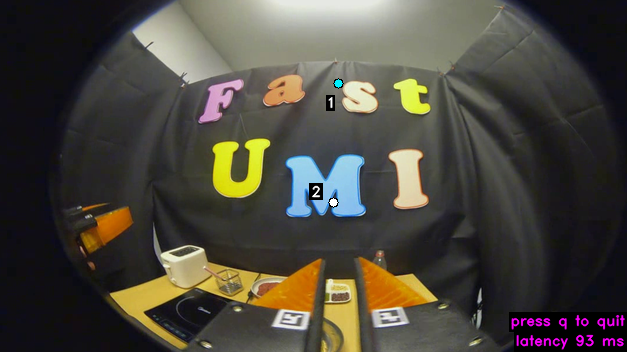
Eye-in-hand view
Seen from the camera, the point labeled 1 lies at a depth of 34.1 inches.
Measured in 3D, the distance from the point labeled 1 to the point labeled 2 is 26.9 inches.
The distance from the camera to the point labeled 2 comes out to 31.5 inches.
